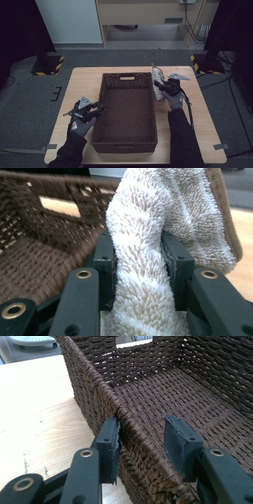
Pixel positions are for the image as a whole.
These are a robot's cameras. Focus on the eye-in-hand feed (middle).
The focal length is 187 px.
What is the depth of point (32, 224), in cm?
31.2
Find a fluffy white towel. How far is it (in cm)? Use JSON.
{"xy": [169, 203], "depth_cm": 9.3}
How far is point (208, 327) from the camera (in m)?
0.063
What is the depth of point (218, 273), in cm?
7.2
